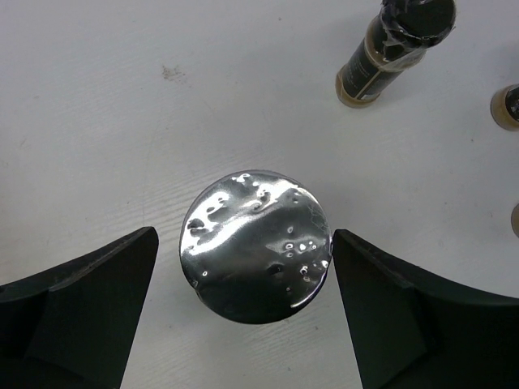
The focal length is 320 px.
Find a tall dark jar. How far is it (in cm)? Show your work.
Location: (388, 50)
Endpoints: (371, 22), (411, 66)
Size in the image = sqrt((411 - 371)**2 + (66 - 22)**2) = 59 px
Actual size ~ 3.8 cm
Depth = focal length * actual size / size in the image = 320 * 3.8 / 59 = 20.6 cm
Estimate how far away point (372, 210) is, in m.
0.27
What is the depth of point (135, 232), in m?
0.14
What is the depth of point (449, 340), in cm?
6.1
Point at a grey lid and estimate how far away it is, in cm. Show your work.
Location: (255, 245)
Endpoints: (179, 247), (332, 247)
Size in the image = 332 - 179 = 153 px
Actual size ~ 5.5 cm
Depth = focal length * actual size / size in the image = 320 * 5.5 / 153 = 11.5 cm
